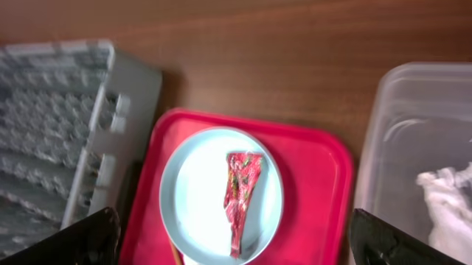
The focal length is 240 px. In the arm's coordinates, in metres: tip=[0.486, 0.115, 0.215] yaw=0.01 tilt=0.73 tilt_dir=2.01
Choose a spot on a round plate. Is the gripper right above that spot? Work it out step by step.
Round plate: pixel (194, 180)
Going straight down, the gripper lands at: (296, 196)
Offset right in the image ≈ -0.147 m
Offset up in the image ≈ 0.020 m
Image right, in the arm's axes = (cos(yaw), sin(yaw)) = (cos(0.01), sin(0.01)) = (1.000, 0.010)
Image up, in the arm's axes = (-sin(yaw), cos(yaw)) = (-0.010, 1.000)
Move = offset right · image right + offset up · image up = -0.147 · (1.000, 0.010) + 0.020 · (-0.010, 1.000) = (-0.147, 0.019) m
Goal = tip + move = (0.486, 0.115) + (-0.147, 0.019) = (0.339, 0.134) m
Distance to move = √((-0.147)² + 0.019²) = 0.148 m
Lined up (within 0.02 m)? 0.148 ≥ 0.02, so no
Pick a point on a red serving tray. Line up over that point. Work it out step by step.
Red serving tray: pixel (312, 157)
Going straight down, the gripper lands at: (296, 196)
Offset right in the image ≈ 0.022 m
Offset up in the image ≈ 0.048 m
Image right, in the arm's axes = (cos(yaw), sin(yaw)) = (cos(0.01), sin(0.01)) = (1.000, 0.010)
Image up, in the arm's axes = (-sin(yaw), cos(yaw)) = (-0.010, 1.000)
Move = offset right · image right + offset up · image up = 0.022 · (1.000, 0.010) + 0.048 · (-0.010, 1.000) = (0.022, 0.048) m
Goal = tip + move = (0.486, 0.115) + (0.022, 0.048) = (0.508, 0.163) m
Distance to move = √(0.022² + 0.048²) = 0.053 m
Lined up already (within 0.02 m)? 0.053 ≥ 0.02, so no
